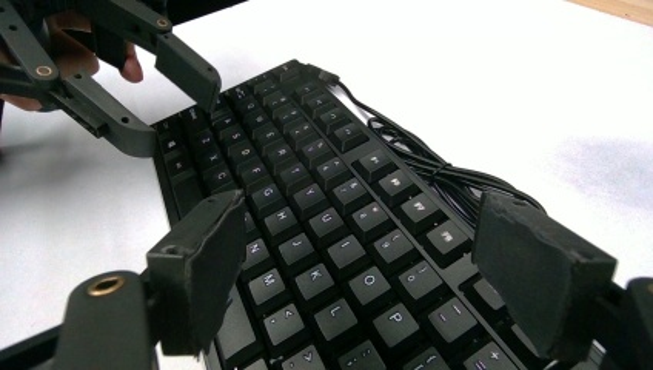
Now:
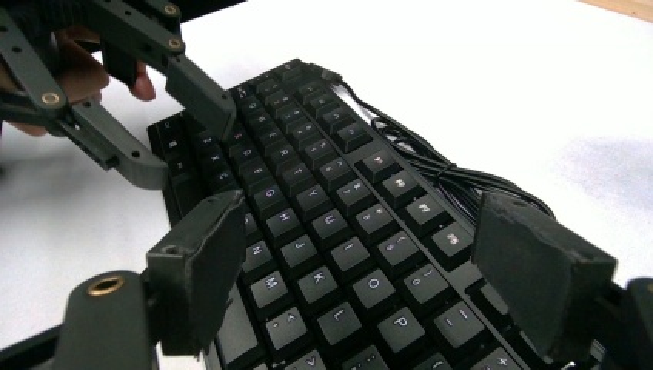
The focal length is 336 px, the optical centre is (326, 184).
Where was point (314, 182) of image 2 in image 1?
[312, 181]
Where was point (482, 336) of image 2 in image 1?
[475, 331]
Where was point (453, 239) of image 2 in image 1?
[447, 237]
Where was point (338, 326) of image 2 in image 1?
[334, 322]
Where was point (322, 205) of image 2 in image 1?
[320, 204]
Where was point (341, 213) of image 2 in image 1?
[337, 211]
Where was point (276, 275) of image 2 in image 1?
[274, 272]
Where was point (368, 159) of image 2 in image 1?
[364, 159]
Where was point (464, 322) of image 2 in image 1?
[457, 318]
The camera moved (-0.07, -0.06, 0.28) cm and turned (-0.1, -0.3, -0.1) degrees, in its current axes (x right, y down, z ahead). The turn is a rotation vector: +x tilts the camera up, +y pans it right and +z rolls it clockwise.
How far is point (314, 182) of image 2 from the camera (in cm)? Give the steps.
In image 1: (312, 181)
Lens distortion: small
With the camera's turn undone = (312, 181) rotated by (0.1, 0.3, 0.1) degrees = (314, 180)
Shift in y = 180 - 182 = -2 px, too small to triangulate
Depth by eye: about 18.4 cm
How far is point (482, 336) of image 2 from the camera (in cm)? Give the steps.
In image 1: (475, 331)
Lens distortion: small
With the camera's turn undone = (475, 331) rotated by (0.1, 0.3, 0.1) degrees = (477, 331)
Shift in x = 477 - 482 = -5 px, too small to triangulate
Depth by eye: about 12.1 cm
